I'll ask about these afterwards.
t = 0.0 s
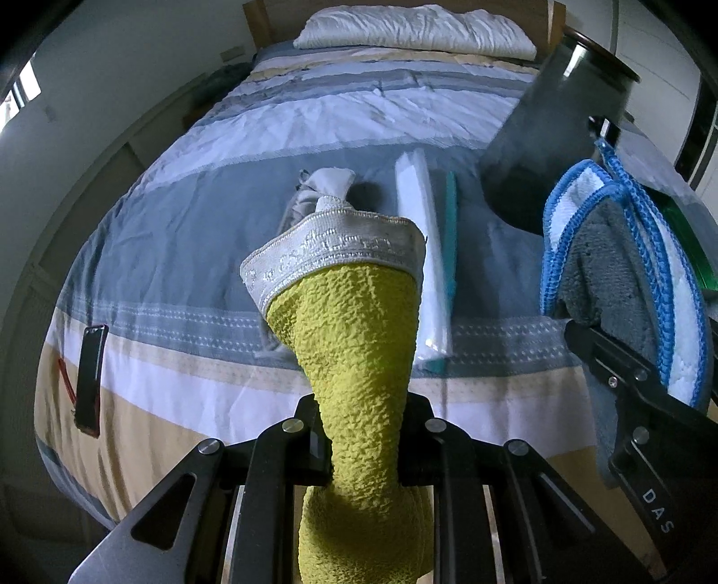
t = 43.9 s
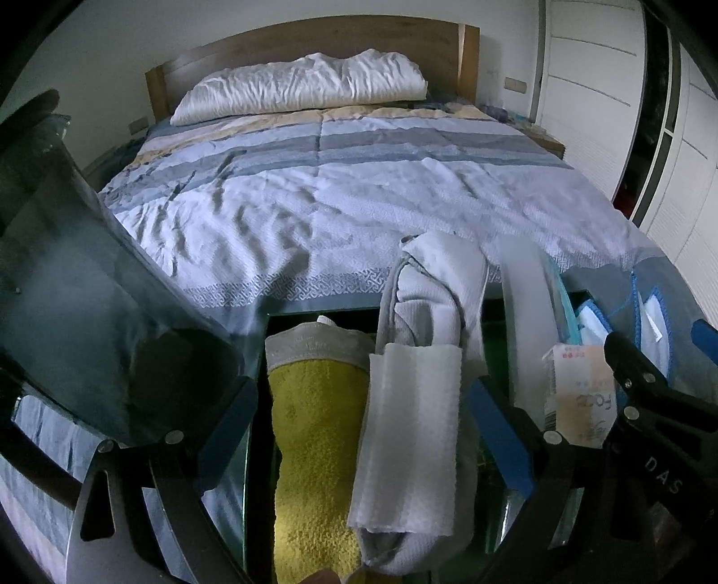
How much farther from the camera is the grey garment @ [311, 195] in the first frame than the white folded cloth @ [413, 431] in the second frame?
15 centimeters.
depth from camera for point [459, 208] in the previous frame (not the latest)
Approximately 28 centimeters.
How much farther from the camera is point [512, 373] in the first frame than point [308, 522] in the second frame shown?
9 centimeters.
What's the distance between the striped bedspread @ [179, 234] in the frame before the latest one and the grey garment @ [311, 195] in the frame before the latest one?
Approximately 21 centimeters.
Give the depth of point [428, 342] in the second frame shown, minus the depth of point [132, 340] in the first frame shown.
-6 centimeters.
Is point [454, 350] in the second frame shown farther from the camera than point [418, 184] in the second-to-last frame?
No.
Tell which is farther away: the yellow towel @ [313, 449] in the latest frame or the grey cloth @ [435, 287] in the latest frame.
The grey cloth.
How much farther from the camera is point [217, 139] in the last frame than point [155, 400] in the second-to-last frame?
54 centimeters.
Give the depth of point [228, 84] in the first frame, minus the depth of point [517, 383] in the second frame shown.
84 centimeters.
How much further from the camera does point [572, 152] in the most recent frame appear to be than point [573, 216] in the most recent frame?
Approximately 68 centimeters.
